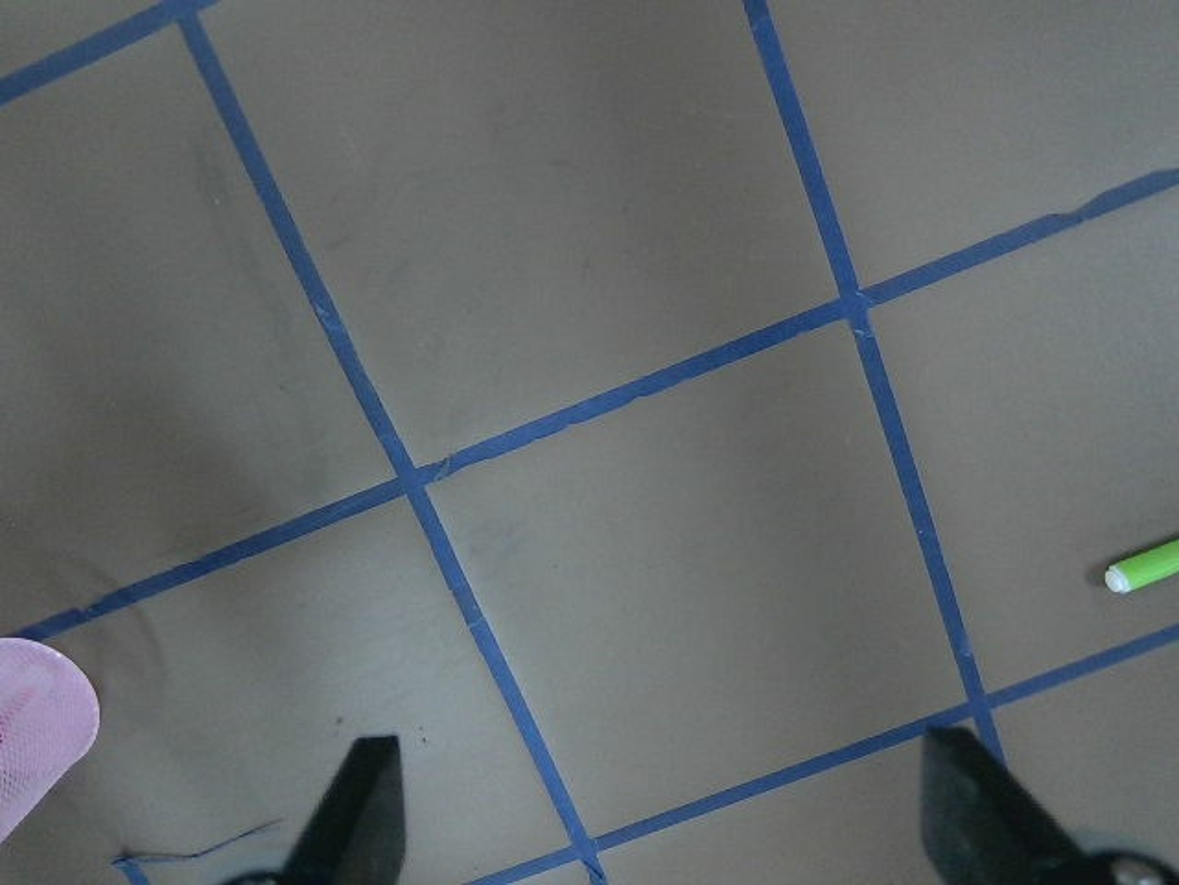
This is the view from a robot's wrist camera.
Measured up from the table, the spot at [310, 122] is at 0 cm.
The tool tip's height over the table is 28 cm.
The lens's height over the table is 42 cm.
